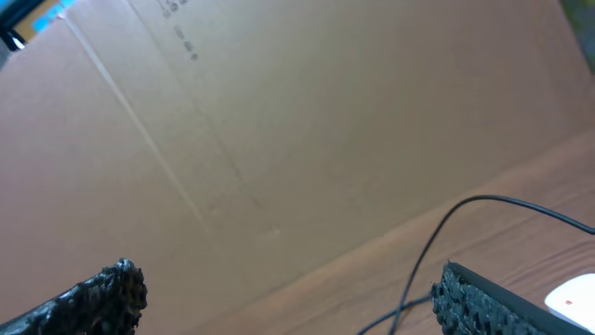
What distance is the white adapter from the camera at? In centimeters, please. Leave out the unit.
27.1

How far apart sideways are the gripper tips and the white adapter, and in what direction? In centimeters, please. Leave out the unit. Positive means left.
-25.0

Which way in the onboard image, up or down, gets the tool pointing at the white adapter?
down

